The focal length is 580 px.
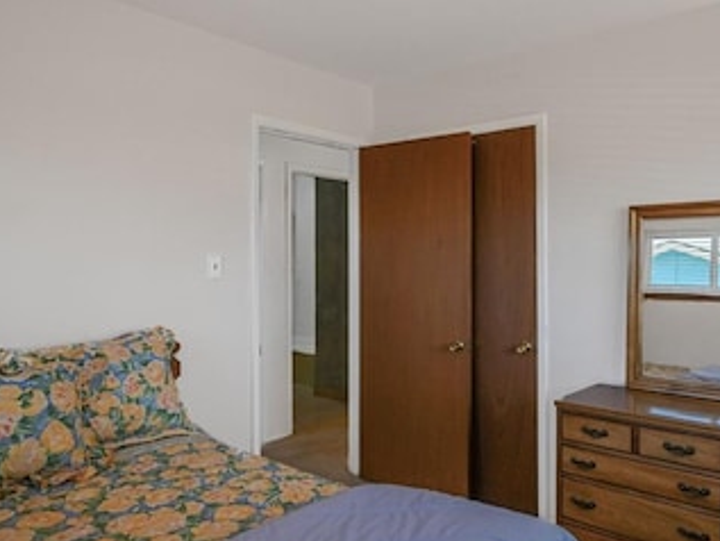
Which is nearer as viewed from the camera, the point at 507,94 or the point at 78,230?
the point at 78,230

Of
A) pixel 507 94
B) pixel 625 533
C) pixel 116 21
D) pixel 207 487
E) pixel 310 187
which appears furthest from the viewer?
pixel 310 187

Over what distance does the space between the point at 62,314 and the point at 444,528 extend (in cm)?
180

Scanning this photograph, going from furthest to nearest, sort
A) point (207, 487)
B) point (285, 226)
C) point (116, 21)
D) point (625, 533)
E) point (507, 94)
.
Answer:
point (285, 226) > point (507, 94) > point (116, 21) > point (625, 533) > point (207, 487)

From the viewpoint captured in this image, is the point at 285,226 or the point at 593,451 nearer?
the point at 593,451

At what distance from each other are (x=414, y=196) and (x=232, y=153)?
3.30 feet

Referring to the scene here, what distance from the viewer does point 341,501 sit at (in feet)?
4.76

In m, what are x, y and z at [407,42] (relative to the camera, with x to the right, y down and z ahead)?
(0.26, -1.15, 2.86)

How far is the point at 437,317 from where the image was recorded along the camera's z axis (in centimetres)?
313

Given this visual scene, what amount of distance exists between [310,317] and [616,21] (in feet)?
12.5

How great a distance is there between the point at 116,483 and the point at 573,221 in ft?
7.15

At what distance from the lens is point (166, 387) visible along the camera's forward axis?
2.25 meters

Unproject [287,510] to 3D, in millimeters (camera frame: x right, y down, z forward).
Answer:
(-177, 623, 1530)

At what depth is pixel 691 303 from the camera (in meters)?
2.35

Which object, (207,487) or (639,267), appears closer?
(207,487)

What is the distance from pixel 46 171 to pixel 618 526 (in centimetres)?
260

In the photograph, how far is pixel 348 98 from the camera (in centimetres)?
351

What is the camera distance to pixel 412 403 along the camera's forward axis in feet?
10.7

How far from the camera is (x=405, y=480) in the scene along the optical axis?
3265mm

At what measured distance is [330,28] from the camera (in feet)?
8.93

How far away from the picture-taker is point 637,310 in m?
2.46

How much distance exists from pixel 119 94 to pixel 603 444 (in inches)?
97.0

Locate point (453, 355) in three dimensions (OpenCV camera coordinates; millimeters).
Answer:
(523, 457, 3066)
